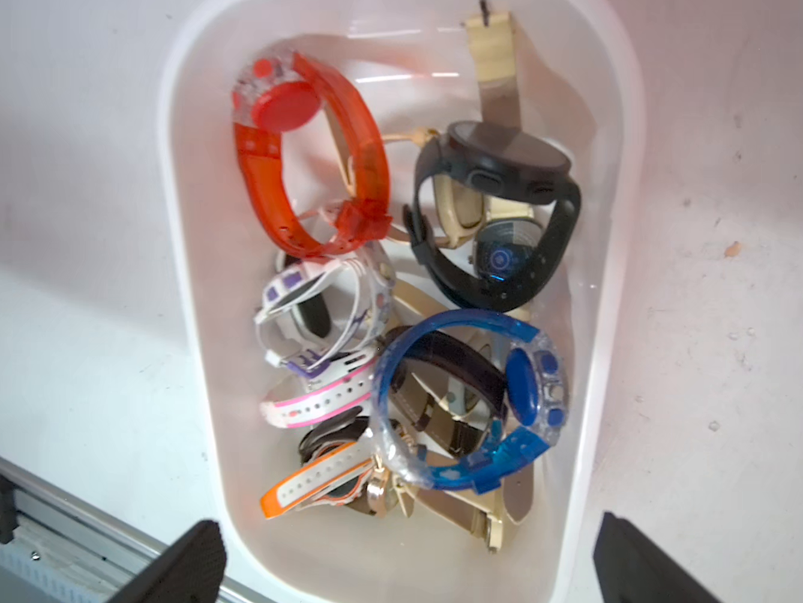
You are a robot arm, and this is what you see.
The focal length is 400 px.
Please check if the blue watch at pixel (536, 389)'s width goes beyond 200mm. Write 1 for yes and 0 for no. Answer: 0
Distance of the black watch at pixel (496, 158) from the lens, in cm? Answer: 12.9cm
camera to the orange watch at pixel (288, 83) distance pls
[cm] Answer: 15.3cm
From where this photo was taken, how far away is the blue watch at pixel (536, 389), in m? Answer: 0.153m
